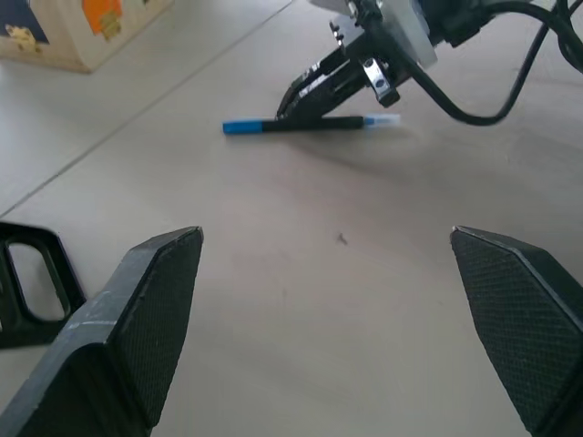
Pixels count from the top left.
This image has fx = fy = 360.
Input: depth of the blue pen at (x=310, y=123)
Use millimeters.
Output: The depth is 289 mm.
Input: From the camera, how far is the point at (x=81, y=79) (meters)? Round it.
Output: Its depth is about 0.35 m.
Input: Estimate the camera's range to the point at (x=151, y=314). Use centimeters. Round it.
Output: Around 7 cm.
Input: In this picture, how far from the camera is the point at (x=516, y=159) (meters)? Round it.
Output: 0.26 m.
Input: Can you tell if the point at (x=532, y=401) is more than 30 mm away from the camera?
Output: Yes
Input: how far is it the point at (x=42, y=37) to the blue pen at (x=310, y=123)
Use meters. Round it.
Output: About 0.27 m, straight-line.
